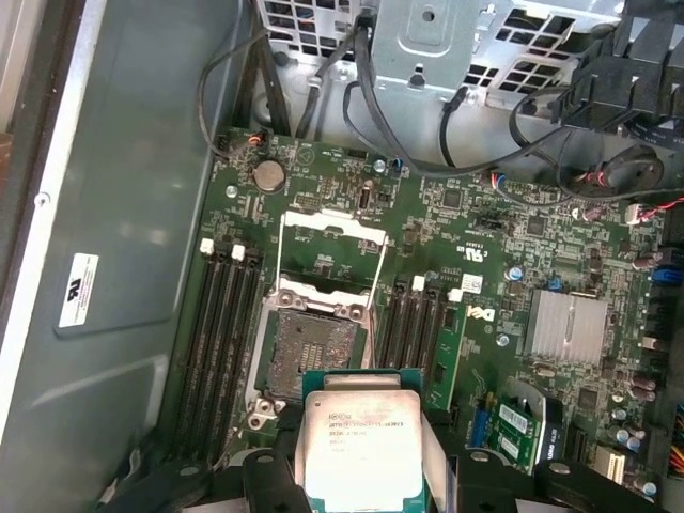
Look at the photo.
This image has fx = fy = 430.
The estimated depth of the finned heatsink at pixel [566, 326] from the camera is 26.7 centimeters.
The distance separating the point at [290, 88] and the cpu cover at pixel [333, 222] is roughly 10.9 centimeters.
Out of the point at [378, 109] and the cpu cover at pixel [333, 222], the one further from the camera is the cpu cover at pixel [333, 222].
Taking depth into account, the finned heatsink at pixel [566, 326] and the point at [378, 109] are 17.8 centimeters apart.
